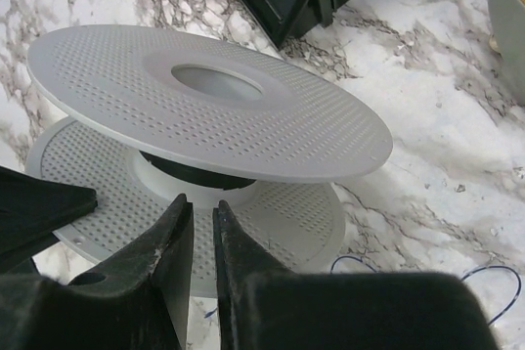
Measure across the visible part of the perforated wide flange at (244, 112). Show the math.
Physical span: about 17.5 cm
Endpoints: (29, 59), (390, 149)
Span in the image = sqrt((390 - 29)^2 + (149 - 59)^2) = 372 px
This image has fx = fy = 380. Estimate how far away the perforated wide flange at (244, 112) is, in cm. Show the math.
Distance from the camera = focal length * physical span / span in the image = 380 * 17.5 / 372 = 17.9 cm
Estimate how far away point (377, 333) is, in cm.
3.0
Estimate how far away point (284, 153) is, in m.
0.153
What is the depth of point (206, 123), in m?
0.159
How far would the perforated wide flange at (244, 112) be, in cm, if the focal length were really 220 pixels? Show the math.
Distance from the camera = focal length * physical span / span in the image = 220 * 17.5 / 372 = 10.3 cm
